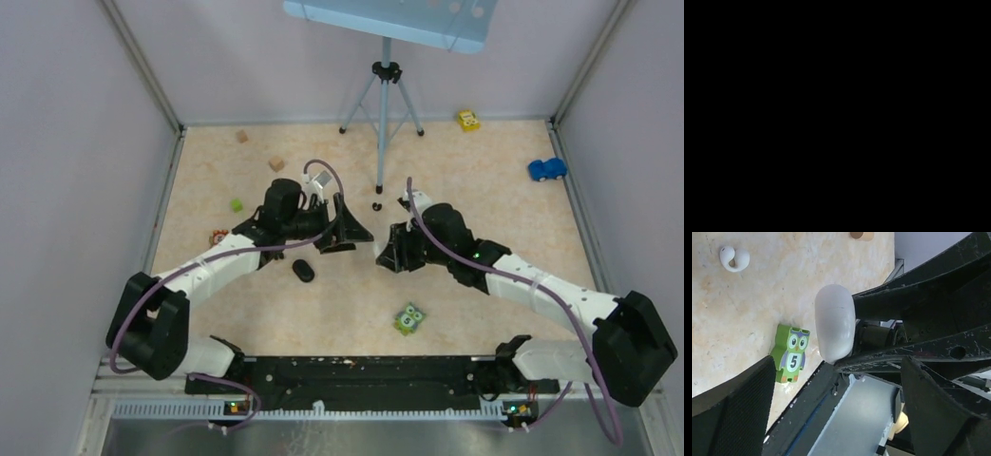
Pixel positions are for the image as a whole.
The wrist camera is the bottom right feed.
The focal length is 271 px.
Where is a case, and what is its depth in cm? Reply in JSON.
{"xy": [834, 323], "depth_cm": 16.0}
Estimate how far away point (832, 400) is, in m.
0.493
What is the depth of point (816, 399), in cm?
44.7
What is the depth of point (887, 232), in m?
0.617
